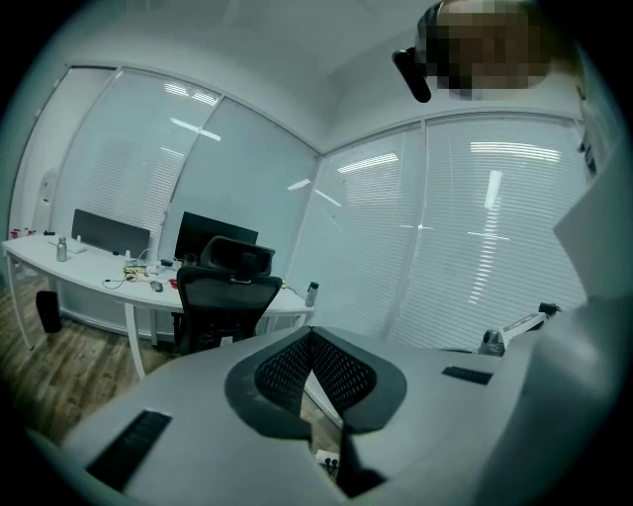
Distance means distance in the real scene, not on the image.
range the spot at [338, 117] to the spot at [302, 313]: 2.47 m
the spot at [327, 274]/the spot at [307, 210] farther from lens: The spot at [307, 210]
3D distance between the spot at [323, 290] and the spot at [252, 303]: 0.61 m
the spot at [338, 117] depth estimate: 1.62 m
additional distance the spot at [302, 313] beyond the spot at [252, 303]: 0.34 m
